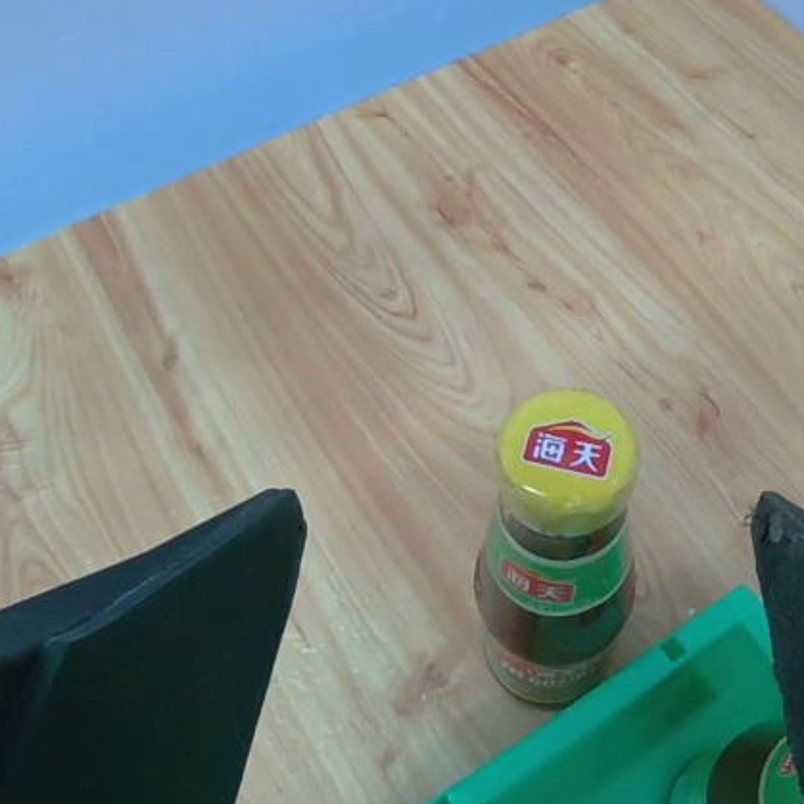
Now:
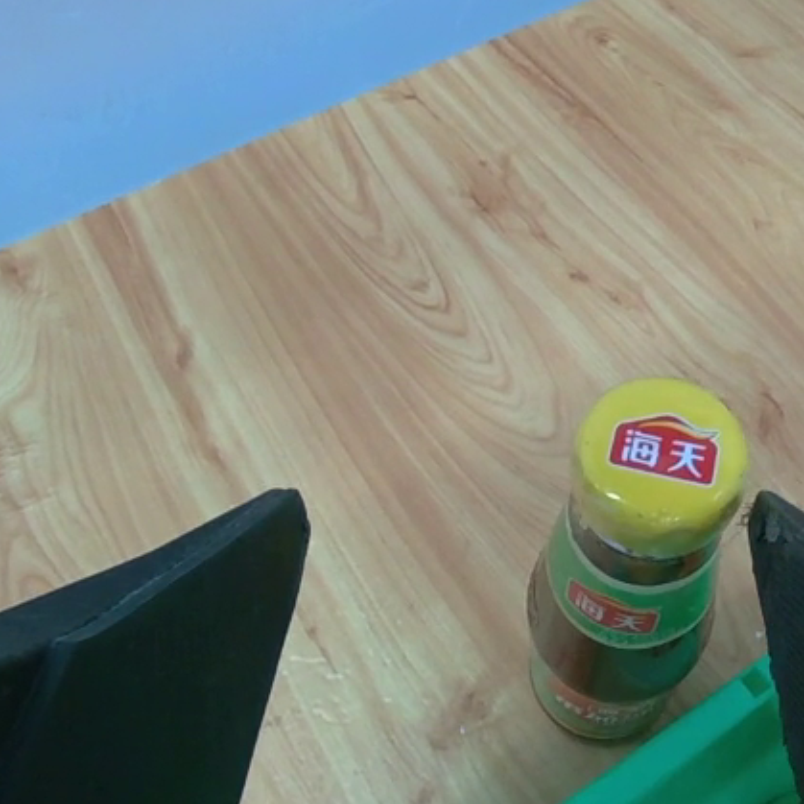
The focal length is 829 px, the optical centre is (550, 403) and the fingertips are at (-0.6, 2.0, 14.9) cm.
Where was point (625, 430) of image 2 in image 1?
[537, 432]
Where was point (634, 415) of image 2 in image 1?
[545, 420]
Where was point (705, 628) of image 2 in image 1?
[625, 600]
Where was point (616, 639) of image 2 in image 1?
[542, 608]
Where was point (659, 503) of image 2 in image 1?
[563, 492]
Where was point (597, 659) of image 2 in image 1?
[532, 628]
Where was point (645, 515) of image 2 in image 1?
[552, 501]
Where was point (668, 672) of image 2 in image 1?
[594, 638]
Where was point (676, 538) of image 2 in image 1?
[577, 520]
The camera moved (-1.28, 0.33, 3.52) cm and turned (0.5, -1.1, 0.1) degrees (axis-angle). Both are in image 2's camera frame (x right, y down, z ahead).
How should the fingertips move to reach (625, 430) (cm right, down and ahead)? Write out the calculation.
In image 1: (537, 432)
Lens distortion: small
Without the rotation = (537, 432) rotated by (-0.5, 1.1, -0.1) degrees = (553, 439)
Disparity in x = 553 - 625 = -72 px
Pixels from centre = 553 - 550 = 3 px
Depth = (focal length · move right - pixels from centre · move ahead) / disparity = (829 · (-1.28) - 3 · 3.52) / (-72) = (-1061.12 - 10.56) / (-72) = -1071.68 / (-72) = 14.9 cm
Right of the camera = (x - centre x) · depth / focal length = (625 - 550) · 14.9 / 829 = 1.3 cm
Down from the camera = (y - centre y) · depth / focal length = (430 - 403) · 14.9 / 829 = 0.5 cm
Offset = (right, down, depth) - fingertips = (1.3, 0.5, 14.9) - (-0.6, 2.0, 14.9) = (1.9, -1.5, 0.0) cm
Between the fingers? maybe
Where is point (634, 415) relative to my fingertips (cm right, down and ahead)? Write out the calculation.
In image 1: (545, 420)
Lens distortion: small
Without the rotation = (545, 420) rotated by (-0.5, 1.1, -0.1) degrees = (561, 427)
Disparity in x = 561 - 634 = -73 px
Pixels from centre = 561 - 550 = 11 px
Depth = (focal length · move right - pixels from centre · move ahead) / disparity = (829 · (-1.28) - 11 · 3.52) / (-73) = (-1061.12 - 38.72) / (-73) = -1099.84 / (-73) = 15.1 cm
Right of the camera = (x - centre x) · depth / focal length = (634 - 550) · 15.1 / 829 = 1.5 cm
Down from the camera = (y - centre y) · depth / focal length = (415 - 403) · 15.1 / 829 = 0.2 cm
Offset = (right, down, depth) - fingertips = (1.5, 0.2, 15.1) - (-0.6, 2.0, 14.9) = (2.1, -1.8, 0.2) cm
Between the fingers? maybe
